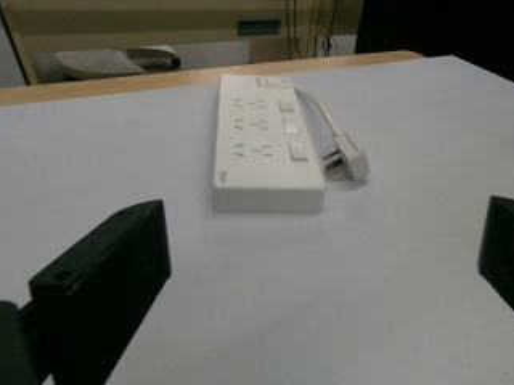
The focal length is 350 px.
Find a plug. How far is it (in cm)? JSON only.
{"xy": [352, 158], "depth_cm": 29.5}
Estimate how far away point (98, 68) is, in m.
1.701
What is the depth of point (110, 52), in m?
1.842
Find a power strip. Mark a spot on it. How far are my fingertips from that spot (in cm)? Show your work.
Where the fingertips would meet: pixel (319, 212), depth ~ 11.2 cm
Power strip: pixel (269, 180), depth ~ 26.6 cm
Ahead = object depth - fingertip depth = 26.6 - 11.2 = 15.4 cm
Right of the fingertips ~ -2.4 cm
Down from the fingertips ~ -1.5 cm
Distance = sqrt(ahead**2 + right**2 + down**2) = sqrt(15.4**2 + (-2.4)**2 + (-1.5)**2) = 15.7 cm
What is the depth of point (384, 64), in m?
0.593
